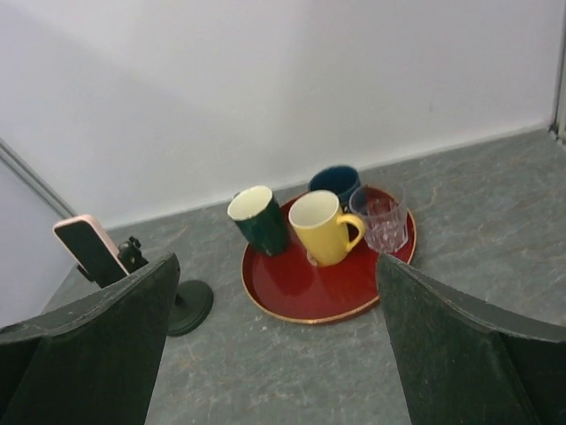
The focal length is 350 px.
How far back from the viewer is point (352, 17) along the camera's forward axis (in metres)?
0.575

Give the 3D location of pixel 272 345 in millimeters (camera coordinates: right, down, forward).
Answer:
(-13, 194, 507)

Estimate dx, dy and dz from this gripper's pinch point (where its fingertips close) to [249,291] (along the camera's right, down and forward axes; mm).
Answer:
(-50, 109, 423)

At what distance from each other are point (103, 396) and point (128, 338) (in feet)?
0.055

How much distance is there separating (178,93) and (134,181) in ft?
0.966

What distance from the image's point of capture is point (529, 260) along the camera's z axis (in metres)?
0.452

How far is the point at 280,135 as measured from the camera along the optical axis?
0.743 meters

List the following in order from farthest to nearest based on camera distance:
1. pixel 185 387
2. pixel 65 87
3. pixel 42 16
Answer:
pixel 65 87 > pixel 42 16 > pixel 185 387

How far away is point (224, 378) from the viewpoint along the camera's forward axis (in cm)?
49.8

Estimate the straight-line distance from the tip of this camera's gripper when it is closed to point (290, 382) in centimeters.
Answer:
36.9

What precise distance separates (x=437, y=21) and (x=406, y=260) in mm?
395

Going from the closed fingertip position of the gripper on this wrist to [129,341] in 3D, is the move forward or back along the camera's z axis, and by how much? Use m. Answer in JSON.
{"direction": "back", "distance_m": 0.049}

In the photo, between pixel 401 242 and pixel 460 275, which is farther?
pixel 401 242

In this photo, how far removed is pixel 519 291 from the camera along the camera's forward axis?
428mm

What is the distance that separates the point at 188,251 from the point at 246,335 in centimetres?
28.3

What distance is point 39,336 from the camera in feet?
0.219

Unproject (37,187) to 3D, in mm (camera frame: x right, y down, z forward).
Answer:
(-650, -69, 912)

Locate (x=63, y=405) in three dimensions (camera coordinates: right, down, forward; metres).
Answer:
(-0.045, 0.040, 0.071)

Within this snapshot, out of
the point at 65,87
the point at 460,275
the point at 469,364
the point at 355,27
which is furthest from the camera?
the point at 65,87

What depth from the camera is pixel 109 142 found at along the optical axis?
0.817 meters

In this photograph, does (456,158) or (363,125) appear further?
(363,125)

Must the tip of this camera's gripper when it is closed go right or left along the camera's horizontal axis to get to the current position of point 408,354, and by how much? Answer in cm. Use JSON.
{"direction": "right", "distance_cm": 4.3}

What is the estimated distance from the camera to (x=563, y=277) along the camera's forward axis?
1.379ft

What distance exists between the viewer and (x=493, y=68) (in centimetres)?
59.7

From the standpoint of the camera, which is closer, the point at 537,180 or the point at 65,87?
the point at 537,180

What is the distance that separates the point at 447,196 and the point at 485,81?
0.225m
